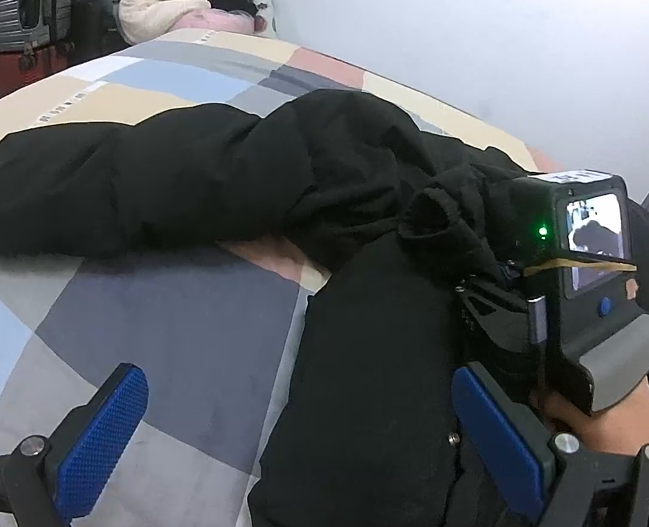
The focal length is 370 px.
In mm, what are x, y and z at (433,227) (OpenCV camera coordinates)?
(83, -27, 271)

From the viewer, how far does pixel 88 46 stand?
1.213 m

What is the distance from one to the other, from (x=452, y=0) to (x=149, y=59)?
1.468 meters

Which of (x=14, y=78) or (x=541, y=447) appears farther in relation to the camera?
(x=14, y=78)

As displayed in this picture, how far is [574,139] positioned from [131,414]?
84.81 inches

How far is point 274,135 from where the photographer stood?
29.6 centimetres

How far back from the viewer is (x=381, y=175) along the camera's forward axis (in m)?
0.315

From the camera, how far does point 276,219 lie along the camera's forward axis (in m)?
0.302

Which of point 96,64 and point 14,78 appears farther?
point 14,78

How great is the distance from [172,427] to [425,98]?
0.900 metres

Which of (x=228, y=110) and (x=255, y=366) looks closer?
(x=255, y=366)

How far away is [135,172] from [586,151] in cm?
212.9

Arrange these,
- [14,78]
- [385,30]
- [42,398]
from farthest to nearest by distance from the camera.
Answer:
[385,30]
[14,78]
[42,398]

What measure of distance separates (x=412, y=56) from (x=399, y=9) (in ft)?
0.839

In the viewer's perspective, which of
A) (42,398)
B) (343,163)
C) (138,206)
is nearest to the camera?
(42,398)

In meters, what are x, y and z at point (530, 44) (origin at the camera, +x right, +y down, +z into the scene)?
(1.026, -1.057, 1.357)

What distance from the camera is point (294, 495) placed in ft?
0.496

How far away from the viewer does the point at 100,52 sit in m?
1.275

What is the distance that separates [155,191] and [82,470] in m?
0.235

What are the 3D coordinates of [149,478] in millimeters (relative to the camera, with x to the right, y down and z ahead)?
(-102, 129, 174)

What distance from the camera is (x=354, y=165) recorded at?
0.311m

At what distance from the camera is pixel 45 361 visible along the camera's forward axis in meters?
0.197

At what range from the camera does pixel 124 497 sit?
16.0 centimetres
